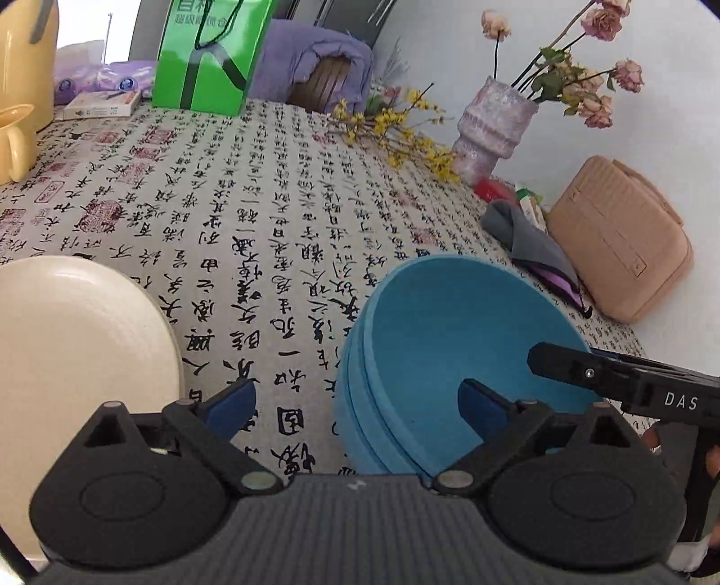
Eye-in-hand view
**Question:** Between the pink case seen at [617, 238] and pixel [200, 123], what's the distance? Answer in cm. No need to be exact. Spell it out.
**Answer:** seventy-four centimetres

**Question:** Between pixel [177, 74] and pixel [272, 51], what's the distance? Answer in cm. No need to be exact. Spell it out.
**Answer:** sixty-six centimetres

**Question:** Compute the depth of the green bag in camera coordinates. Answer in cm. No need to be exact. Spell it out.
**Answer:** thirty-nine centimetres

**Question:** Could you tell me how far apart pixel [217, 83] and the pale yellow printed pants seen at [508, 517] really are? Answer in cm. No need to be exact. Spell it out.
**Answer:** not in frame

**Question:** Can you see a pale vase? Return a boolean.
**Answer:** true

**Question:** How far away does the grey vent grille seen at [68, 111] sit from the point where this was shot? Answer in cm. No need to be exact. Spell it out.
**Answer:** no grey vent grille visible

